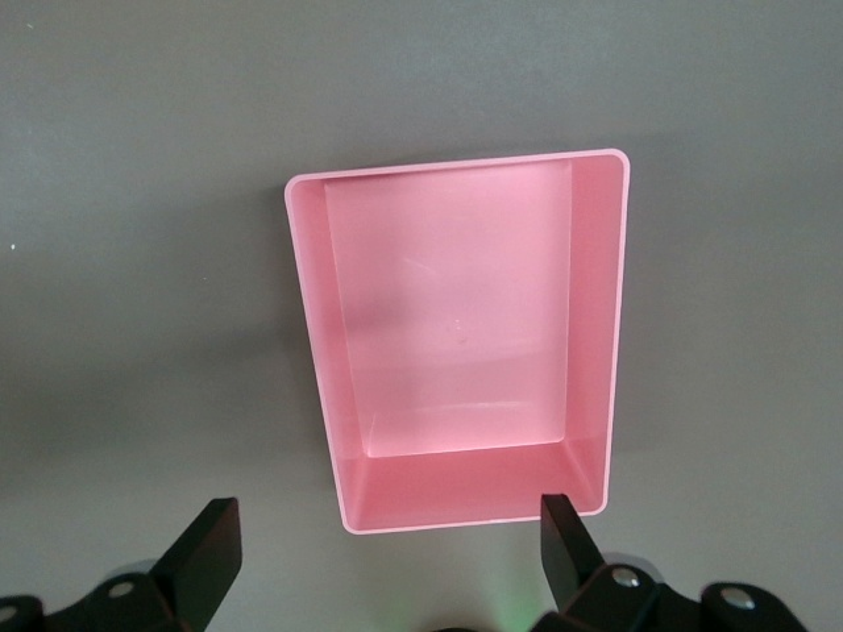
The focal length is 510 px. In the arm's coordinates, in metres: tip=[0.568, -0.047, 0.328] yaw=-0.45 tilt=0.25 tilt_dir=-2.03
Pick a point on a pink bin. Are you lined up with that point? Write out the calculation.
Pink bin: at (461, 282)
Where the gripper would land: (409, 256)
Offset right in the picture ≈ 0.048 m
Offset up in the picture ≈ -0.027 m
Picture right, in the arm's axes = (cos(yaw), sin(yaw)) = (cos(-0.45), sin(-0.45)) = (0.900, -0.435)
Picture up, in the arm's axes = (-sin(yaw), cos(yaw)) = (0.435, 0.900)
Move = offset right · picture right + offset up · picture up = 0.048 · (0.900, -0.435) + (-0.027) · (0.435, 0.900) = (0.031, -0.045) m
Goal = tip + move = (0.568, -0.047) + (0.031, -0.045) = (0.599, -0.092) m
Length of the move = √(0.031² + (-0.045)²) = 0.055 m
Lined up (within 0.02 m)? 0.055 ≥ 0.02, so no
